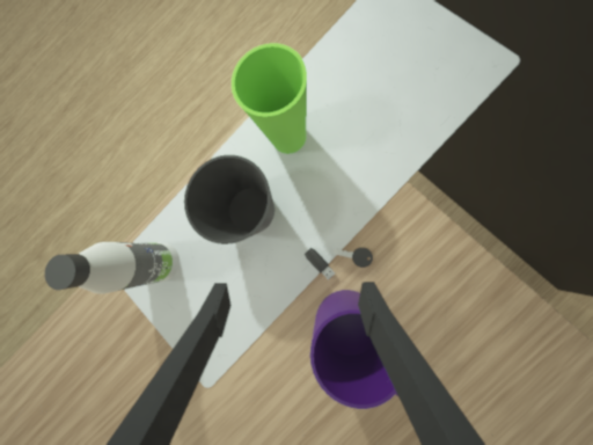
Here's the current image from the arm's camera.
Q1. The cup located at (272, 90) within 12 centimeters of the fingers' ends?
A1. no

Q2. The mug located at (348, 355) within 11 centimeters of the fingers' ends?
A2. no

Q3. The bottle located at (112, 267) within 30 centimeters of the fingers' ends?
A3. yes

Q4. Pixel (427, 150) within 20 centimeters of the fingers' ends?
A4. no

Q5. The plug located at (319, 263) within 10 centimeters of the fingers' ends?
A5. no

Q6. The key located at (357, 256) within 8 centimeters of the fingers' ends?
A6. no

